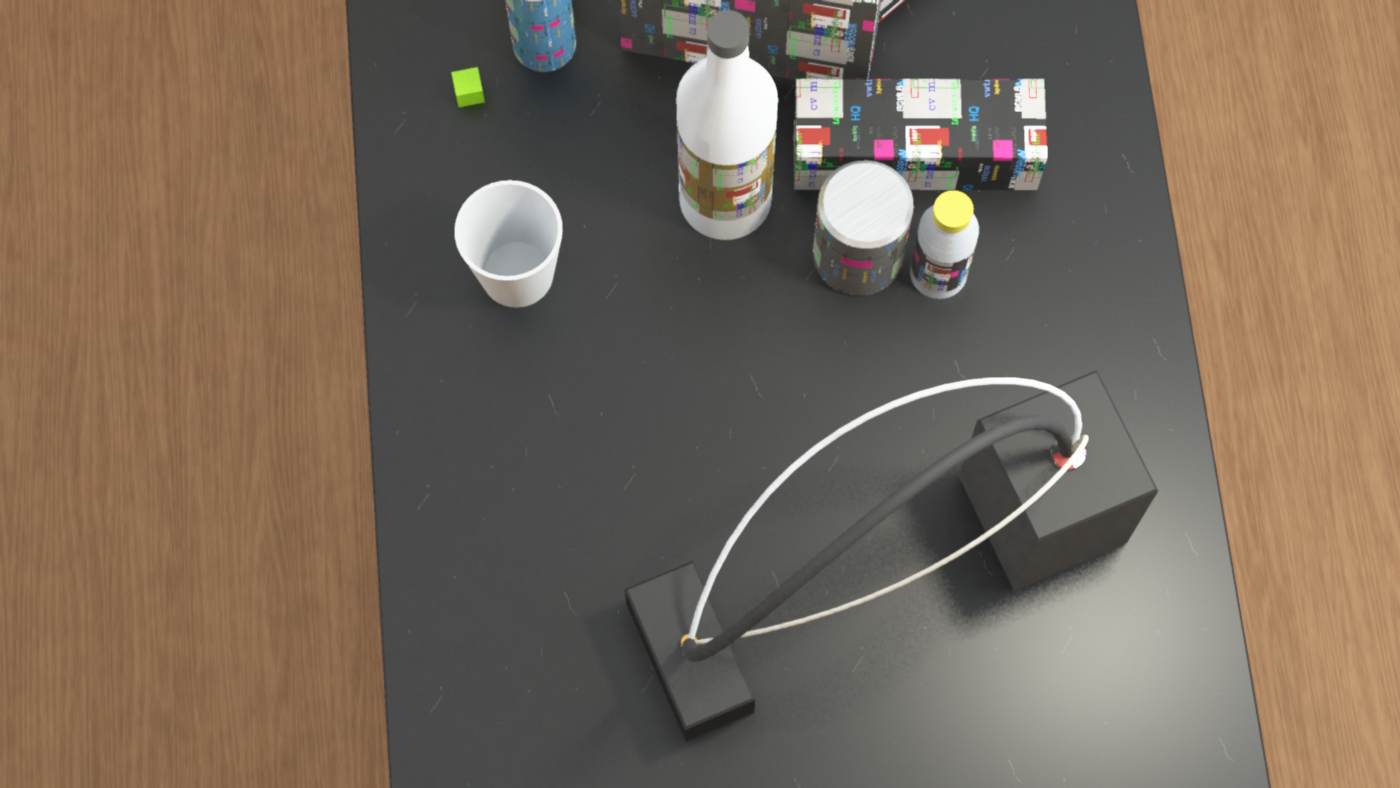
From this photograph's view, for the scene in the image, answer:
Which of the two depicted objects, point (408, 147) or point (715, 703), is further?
point (408, 147)

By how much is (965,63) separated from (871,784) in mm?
614

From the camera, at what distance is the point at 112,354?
2.695 metres

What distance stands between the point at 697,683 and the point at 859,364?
12.05 inches

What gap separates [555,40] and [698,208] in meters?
0.188

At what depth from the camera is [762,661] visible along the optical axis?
192.2cm

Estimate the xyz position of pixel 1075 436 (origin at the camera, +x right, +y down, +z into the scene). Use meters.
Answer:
(0.273, 0.031, 1.804)

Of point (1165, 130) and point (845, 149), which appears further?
point (1165, 130)

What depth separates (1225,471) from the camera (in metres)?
2.648

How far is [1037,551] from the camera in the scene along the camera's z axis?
6.013 feet

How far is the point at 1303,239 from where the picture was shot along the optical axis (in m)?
2.733

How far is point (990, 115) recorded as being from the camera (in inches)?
78.65

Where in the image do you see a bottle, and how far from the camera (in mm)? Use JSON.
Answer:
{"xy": [944, 246], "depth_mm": 1923}

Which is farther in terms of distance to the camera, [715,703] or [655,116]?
[655,116]

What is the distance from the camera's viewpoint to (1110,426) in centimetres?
182.8

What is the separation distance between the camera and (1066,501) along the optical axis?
181.0 centimetres

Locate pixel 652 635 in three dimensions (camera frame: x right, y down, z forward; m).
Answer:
(-0.036, 0.183, 1.876)

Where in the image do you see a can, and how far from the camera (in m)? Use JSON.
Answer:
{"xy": [862, 227], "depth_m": 1.920}

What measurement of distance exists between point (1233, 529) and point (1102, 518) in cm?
85.2
